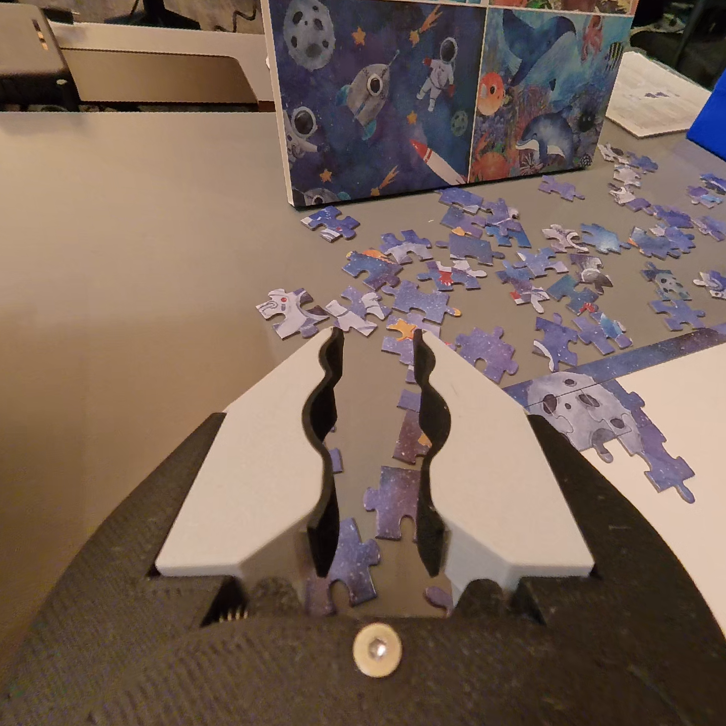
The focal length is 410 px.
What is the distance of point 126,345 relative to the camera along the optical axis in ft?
0.675

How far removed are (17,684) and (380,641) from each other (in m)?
0.045

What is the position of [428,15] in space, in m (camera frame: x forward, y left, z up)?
(0.260, -0.043, 0.218)

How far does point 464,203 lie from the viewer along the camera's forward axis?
0.323 m

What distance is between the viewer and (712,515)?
0.610 ft

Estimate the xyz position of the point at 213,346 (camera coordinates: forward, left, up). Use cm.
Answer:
(21.2, 7.5, 0.8)

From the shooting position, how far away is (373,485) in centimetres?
17.8

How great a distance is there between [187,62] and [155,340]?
0.339m

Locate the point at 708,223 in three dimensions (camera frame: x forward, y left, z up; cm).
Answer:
(35.6, -31.7, 12.7)

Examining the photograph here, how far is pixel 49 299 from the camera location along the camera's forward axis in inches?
8.52

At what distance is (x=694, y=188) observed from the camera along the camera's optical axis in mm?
394

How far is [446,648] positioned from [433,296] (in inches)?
8.74

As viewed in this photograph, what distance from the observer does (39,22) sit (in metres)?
0.352

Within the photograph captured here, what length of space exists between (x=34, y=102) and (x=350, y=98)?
0.241 metres

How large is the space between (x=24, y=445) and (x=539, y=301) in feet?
0.921

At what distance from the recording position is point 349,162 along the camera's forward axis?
28.4 cm

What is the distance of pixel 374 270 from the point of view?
26.2cm
